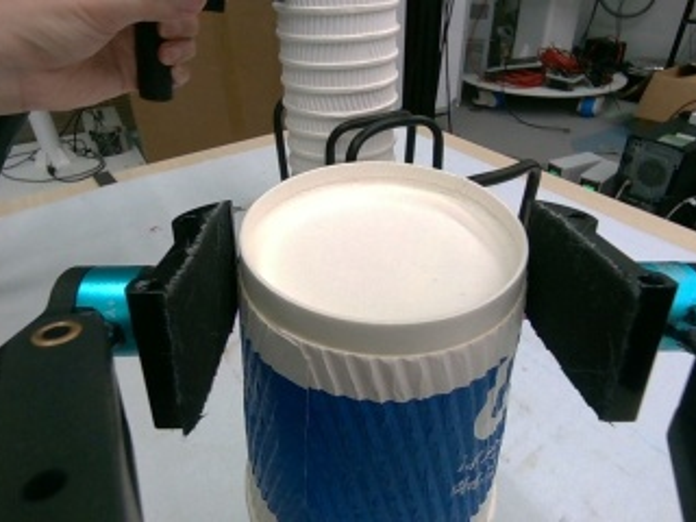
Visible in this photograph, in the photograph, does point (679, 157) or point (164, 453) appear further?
point (679, 157)

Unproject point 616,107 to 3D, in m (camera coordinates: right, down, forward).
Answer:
(1.557, -0.890, 2.743)

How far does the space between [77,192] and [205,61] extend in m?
1.40

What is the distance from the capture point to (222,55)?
1.73 meters

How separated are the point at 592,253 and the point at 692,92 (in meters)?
2.63

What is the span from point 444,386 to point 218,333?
4.5 centimetres

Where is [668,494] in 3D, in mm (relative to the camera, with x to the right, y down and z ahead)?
(153, 112, 226)

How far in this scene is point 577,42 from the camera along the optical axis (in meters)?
3.08

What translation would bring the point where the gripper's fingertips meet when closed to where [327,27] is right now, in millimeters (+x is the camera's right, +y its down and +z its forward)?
(-19, -143, 161)

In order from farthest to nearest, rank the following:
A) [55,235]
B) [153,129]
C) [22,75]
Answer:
[153,129]
[55,235]
[22,75]

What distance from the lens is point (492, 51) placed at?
9.422 ft

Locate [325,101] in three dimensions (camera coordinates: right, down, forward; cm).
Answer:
(-1.4, -9.9, 29.2)

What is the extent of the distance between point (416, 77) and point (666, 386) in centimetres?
128.1

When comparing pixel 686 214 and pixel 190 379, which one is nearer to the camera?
pixel 190 379

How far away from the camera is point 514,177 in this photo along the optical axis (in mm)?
227

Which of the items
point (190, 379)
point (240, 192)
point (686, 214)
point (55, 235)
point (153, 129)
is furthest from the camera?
point (153, 129)

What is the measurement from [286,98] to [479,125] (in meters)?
2.43

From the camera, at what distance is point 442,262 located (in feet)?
0.30

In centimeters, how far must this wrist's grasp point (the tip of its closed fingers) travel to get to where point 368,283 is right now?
2.6

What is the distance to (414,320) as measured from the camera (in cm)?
7.6

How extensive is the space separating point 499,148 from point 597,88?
0.86 metres

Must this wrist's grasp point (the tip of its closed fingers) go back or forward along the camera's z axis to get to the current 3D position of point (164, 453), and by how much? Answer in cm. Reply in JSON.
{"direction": "forward", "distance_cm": 13.6}

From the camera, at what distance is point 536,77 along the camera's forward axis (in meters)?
2.68

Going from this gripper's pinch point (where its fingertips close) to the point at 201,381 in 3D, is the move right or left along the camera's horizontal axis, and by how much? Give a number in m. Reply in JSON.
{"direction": "left", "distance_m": 0.034}

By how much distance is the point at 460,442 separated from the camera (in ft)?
0.29

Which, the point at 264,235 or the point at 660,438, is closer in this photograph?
the point at 264,235

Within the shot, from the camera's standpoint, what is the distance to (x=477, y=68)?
112.32 inches
